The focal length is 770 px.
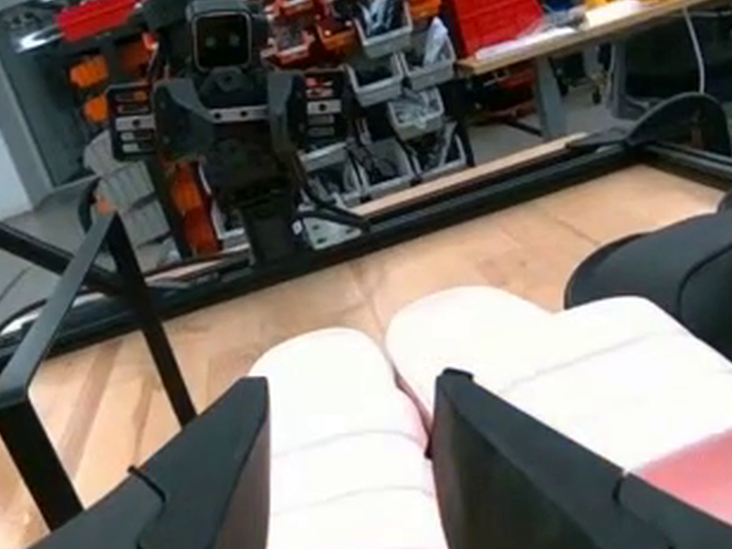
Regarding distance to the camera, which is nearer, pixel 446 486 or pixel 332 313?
pixel 446 486

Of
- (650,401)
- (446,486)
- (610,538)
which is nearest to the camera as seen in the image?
(610,538)

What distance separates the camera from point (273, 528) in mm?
236

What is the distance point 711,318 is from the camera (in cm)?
34.4

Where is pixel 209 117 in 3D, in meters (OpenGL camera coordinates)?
(-0.119, 0.119, -0.570)

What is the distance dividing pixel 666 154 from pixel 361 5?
1636mm

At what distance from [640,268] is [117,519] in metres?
0.30

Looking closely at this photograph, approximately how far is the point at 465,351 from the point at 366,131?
2.06 meters

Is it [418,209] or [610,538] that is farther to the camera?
[418,209]

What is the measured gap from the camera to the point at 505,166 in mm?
873

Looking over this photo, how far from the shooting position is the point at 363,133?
2.37 m

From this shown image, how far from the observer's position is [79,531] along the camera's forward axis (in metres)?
0.06

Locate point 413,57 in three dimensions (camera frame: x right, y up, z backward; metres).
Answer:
(0.131, 0.632, -2.271)

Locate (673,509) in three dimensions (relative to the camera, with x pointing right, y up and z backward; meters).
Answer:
(0.026, -0.020, -0.069)

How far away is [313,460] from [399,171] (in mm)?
2206

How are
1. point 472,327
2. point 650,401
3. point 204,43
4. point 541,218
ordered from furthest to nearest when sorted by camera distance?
1. point 541,218
2. point 204,43
3. point 472,327
4. point 650,401

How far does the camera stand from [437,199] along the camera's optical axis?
0.81m

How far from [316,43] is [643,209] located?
65.83 inches

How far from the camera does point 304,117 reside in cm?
60.7

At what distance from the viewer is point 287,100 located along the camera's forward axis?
0.58 m

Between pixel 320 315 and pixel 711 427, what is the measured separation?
1.445 ft

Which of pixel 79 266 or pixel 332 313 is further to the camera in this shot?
pixel 332 313

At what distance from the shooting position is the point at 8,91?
15.533ft
